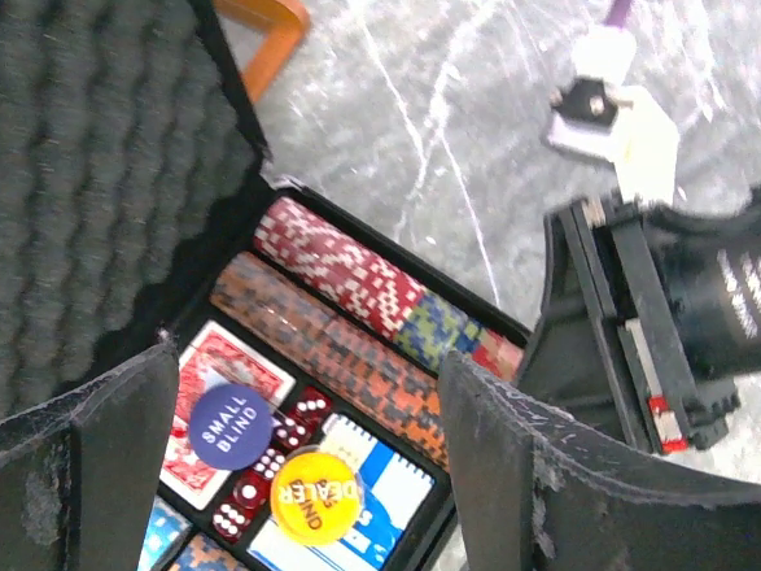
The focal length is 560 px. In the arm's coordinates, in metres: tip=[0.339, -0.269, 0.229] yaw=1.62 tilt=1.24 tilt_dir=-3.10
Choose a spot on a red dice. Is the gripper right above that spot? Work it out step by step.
Red dice: at (285, 431)
Spot straight below the gripper: (310, 432)
Offset right in the image ≈ -0.014 m
Offset up in the image ≈ 0.001 m
Image right, in the arm's axes = (cos(yaw), sin(yaw)) = (cos(1.62), sin(1.62)) = (-0.049, 0.999)
Image up, in the arm's axes = (-sin(yaw), cos(yaw)) = (-0.999, -0.049)
Move = offset right × image right + offset up × image up = -0.014 × (-0.049, 0.999) + 0.001 × (-0.999, -0.049) = (0.000, -0.014) m
New position = tip + move = (0.339, -0.269) + (0.000, -0.014) = (0.339, -0.283) m
Length of the move = √(0.000² + (-0.014)²) = 0.014 m
Lined up (within 0.02 m)? 0.014 < 0.02, so yes
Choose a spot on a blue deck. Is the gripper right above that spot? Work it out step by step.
Blue deck: at (383, 502)
Spot straight below the gripper: (310, 432)
Offset right in the image ≈ 0.041 m
Offset up in the image ≈ -0.037 m
Image right, in the arm's axes = (cos(yaw), sin(yaw)) = (cos(1.62), sin(1.62)) = (-0.049, 0.999)
Image up, in the arm's axes = (-sin(yaw), cos(yaw)) = (-0.999, -0.049)
Move = offset right × image right + offset up × image up = 0.041 × (-0.049, 0.999) + (-0.037) × (-0.999, -0.049) = (0.035, 0.043) m
New position = tip + move = (0.339, -0.269) + (0.035, 0.043) = (0.374, -0.226) m
Length of the move = √(0.035² + 0.043²) = 0.055 m
Lined up (within 0.02 m)? 0.055 ≥ 0.02, so no
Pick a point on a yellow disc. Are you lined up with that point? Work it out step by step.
Yellow disc: at (319, 495)
Spot straight below the gripper: (310, 432)
Offset right in the image ≈ 0.006 m
Offset up in the image ≈ -0.033 m
Image right, in the arm's axes = (cos(yaw), sin(yaw)) = (cos(1.62), sin(1.62)) = (-0.049, 0.999)
Image up, in the arm's axes = (-sin(yaw), cos(yaw)) = (-0.999, -0.049)
Move = offset right × image right + offset up × image up = 0.006 × (-0.049, 0.999) + (-0.033) × (-0.999, -0.049) = (0.033, 0.008) m
New position = tip + move = (0.339, -0.269) + (0.033, 0.008) = (0.372, -0.261) m
Length of the move = √(0.033² + 0.008²) = 0.034 m
Lined up (within 0.02 m)? 0.034 ≥ 0.02, so no
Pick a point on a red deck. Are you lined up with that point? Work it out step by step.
Red deck: at (199, 374)
Spot straight below the gripper: (310, 432)
Offset right in the image ≈ -0.066 m
Offset up in the image ≈ 0.033 m
Image right, in the arm's axes = (cos(yaw), sin(yaw)) = (cos(1.62), sin(1.62)) = (-0.049, 0.999)
Image up, in the arm's axes = (-sin(yaw), cos(yaw)) = (-0.999, -0.049)
Move = offset right × image right + offset up × image up = -0.066 × (-0.049, 0.999) + 0.033 × (-0.999, -0.049) = (-0.030, -0.068) m
New position = tip + move = (0.339, -0.269) + (-0.030, -0.068) = (0.309, -0.337) m
Length of the move = √((-0.030)² + (-0.068)²) = 0.074 m
Lined up (within 0.02 m)? 0.074 ≥ 0.02, so no
